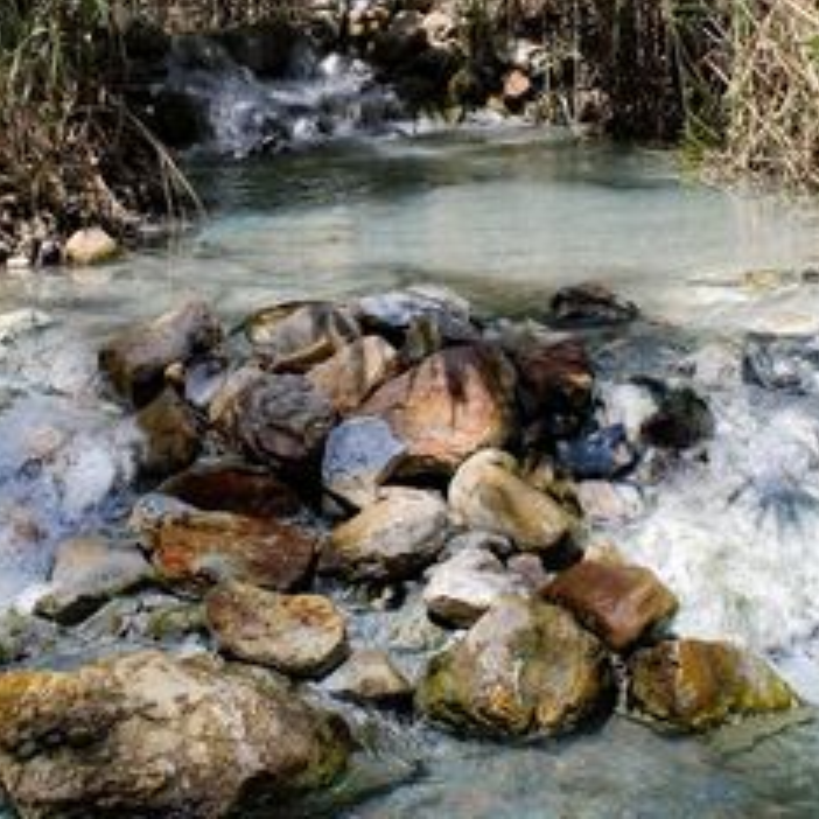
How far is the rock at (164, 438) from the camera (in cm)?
312.1
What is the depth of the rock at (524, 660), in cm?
240.4
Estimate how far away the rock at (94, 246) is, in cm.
452.0
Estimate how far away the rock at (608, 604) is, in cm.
260.5
